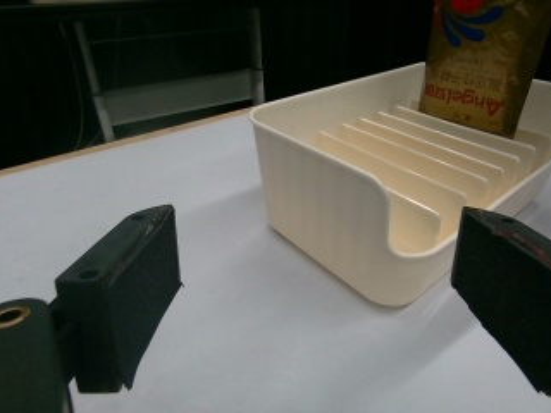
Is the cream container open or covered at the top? The cream container is open at the top.
Is the spot at pixel 293,302 less than 150 mm from the camera? No.
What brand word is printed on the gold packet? The word "Angel" is printed on it in red letters.
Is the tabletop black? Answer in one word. No
Please tell me the depth of the rack located at 328,198 as seen from the camera. 217 mm.
From the camera, how far is the packet located at 479,59? 287 mm.
